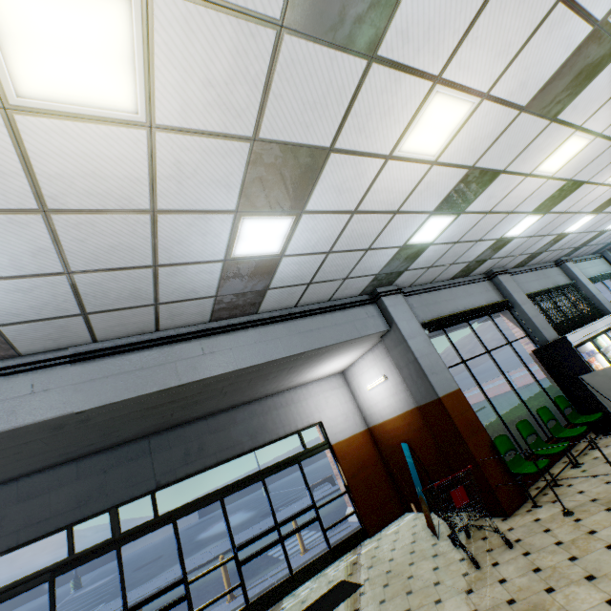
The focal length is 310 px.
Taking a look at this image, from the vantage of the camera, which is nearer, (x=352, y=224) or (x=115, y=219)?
(x=115, y=219)

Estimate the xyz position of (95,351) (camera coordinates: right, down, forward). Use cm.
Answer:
(-318, 70, 464)

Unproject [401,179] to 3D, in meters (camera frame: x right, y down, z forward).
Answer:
(1.33, -1.76, 4.25)

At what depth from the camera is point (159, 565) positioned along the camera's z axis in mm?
19172

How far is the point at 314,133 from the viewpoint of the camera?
3.09 m

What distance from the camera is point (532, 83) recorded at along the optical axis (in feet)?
12.1

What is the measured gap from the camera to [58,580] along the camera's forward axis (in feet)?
129

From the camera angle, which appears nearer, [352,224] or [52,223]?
[52,223]

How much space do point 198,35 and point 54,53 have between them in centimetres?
89

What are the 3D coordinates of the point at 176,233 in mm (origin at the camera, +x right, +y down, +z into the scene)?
(-1485, -827, 3506)

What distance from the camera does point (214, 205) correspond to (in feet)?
11.1

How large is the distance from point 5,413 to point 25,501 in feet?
10.3

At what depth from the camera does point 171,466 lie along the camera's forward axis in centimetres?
674

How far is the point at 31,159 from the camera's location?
233cm

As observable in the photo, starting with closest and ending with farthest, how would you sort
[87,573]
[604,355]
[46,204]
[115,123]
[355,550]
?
[115,123] < [46,204] < [355,550] < [604,355] < [87,573]

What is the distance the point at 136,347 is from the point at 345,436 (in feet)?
19.9

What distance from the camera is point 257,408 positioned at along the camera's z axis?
8.09 m

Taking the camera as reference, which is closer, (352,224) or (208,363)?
(352,224)

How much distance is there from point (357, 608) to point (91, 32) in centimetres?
735

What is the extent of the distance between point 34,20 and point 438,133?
382 centimetres

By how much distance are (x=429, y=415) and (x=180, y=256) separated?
19.3 feet

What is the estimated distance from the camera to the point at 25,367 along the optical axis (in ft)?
14.0

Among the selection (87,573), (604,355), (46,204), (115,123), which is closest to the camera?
(115,123)
